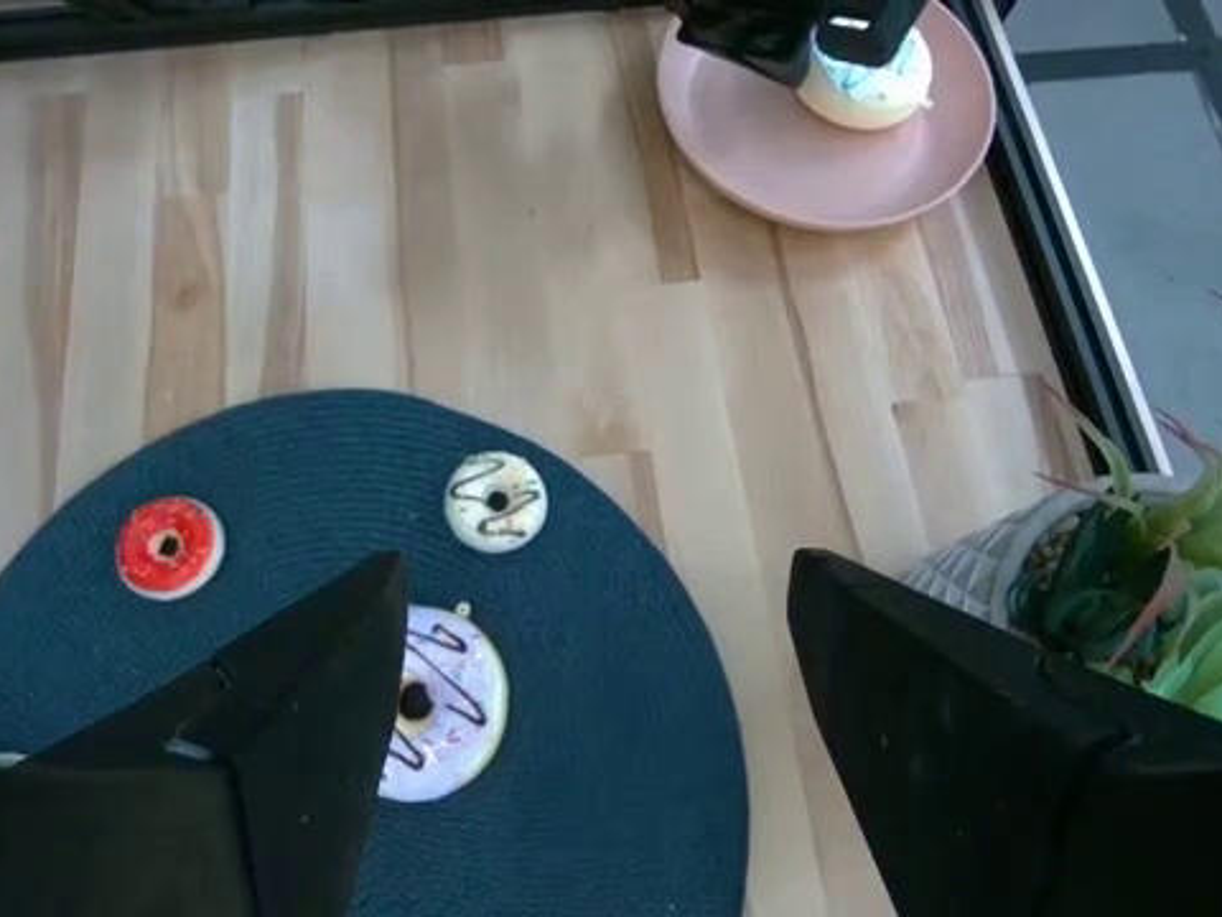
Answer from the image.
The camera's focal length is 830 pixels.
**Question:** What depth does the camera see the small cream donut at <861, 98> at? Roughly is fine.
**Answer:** It's about 0.46 m away.

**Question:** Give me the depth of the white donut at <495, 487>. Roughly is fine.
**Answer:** Roughly 0.40 m.

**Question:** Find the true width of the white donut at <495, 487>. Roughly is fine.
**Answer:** About 0.05 m.

